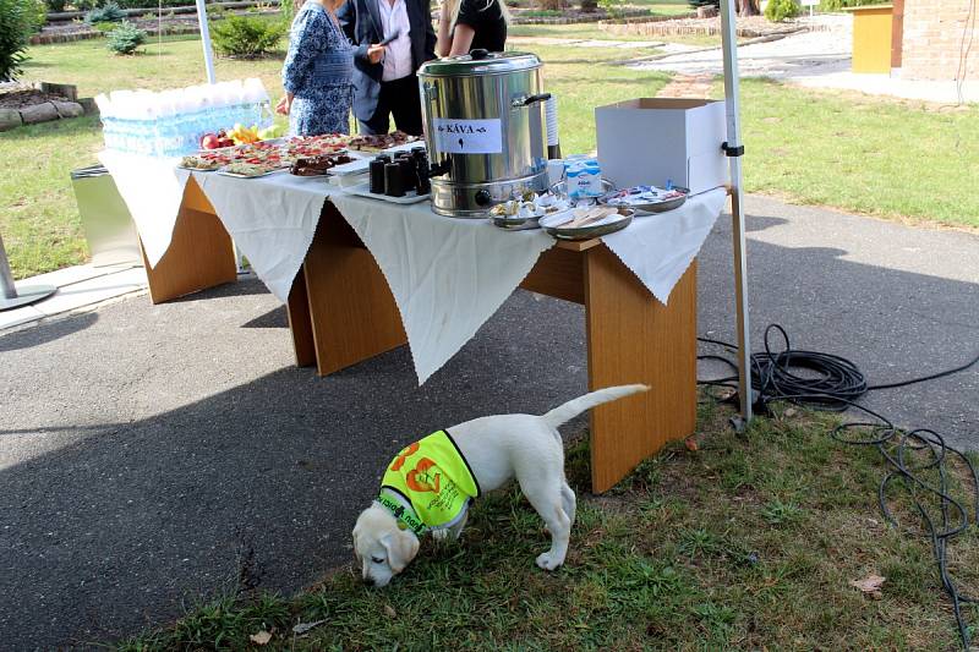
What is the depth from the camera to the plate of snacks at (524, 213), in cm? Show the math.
Opposite edges: (493, 223), (569, 202)
Physical span across the view ≈ 25.8 cm
Span in pixels = √((569 - 493)² + (223 - 202)²) = 79 px
Focal length ≈ 850 px
Distance = focal length × physical span / span in pixels = 850 × 25.8 / 79 = 277.6 cm
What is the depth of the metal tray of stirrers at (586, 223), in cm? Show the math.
Opposite edges: (540, 225), (633, 217)
Physical span across the view ≈ 29.2 cm
Span in pixels = √((633 - 540)² + (225 - 217)²) = 93 px
Distance = focal length × physical span / span in pixels = 850 × 29.2 / 93 = 266.9 cm
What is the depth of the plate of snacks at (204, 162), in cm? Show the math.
Opposite edges: (180, 166), (229, 161)
Physical span across the view ≈ 24.9 cm
Span in pixels = √((229 - 180)² + (166 - 161)²) = 49 px
Distance = focal length × physical span / span in pixels = 850 × 24.9 / 49 = 431.9 cm
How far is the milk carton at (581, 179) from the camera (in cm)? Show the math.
Opposite edges: (584, 158), (584, 199)
Physical span across the view ≈ 14.6 cm
Span in pixels = 199 - 158 = 41 px
Distance = focal length × physical span / span in pixels = 850 × 14.6 / 41 = 302.7 cm
